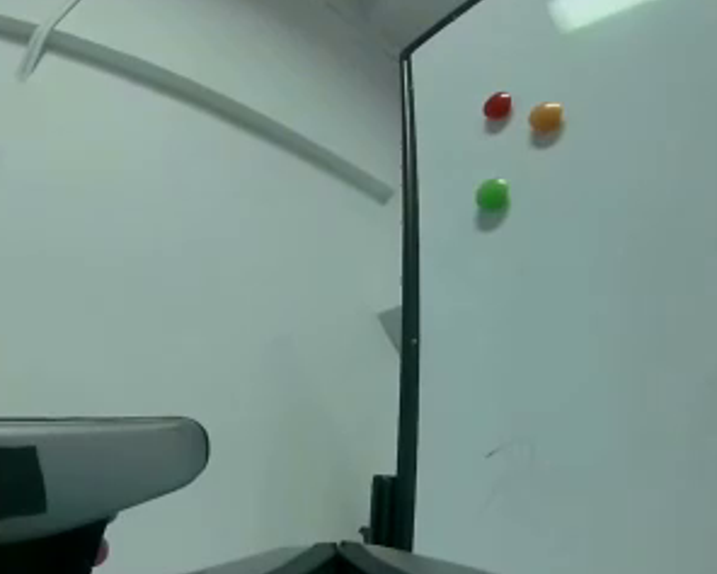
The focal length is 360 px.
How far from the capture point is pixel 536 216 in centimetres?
26.2

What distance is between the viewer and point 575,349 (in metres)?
0.204

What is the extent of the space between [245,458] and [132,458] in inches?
30.30

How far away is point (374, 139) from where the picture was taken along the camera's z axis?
4.675ft

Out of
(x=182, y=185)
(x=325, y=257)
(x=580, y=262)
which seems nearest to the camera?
(x=580, y=262)

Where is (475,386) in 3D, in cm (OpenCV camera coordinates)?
(8.5, 6.9, 24.9)

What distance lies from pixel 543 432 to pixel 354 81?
1.609 metres

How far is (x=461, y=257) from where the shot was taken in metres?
0.304

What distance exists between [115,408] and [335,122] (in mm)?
1151

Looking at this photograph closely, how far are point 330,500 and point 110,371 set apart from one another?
61.8cm

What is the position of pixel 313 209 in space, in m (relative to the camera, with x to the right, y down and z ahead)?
(-0.142, -0.251, 1.187)

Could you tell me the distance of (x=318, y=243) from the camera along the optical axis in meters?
1.144

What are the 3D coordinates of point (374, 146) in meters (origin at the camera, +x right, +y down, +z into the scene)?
(0.060, -0.540, 1.407)

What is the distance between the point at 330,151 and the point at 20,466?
4.206 feet

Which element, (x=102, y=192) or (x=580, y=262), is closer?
(x=580, y=262)

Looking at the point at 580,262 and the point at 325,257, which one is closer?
the point at 580,262

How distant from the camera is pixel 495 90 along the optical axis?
34.4 centimetres

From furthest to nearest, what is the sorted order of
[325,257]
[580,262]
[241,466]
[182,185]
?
1. [325,257]
2. [182,185]
3. [241,466]
4. [580,262]

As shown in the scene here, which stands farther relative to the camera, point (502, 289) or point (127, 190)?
point (127, 190)

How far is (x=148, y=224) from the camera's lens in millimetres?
832

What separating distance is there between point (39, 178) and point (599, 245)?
1.037m

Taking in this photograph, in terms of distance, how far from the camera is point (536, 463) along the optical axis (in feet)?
0.634

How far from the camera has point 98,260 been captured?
0.727m
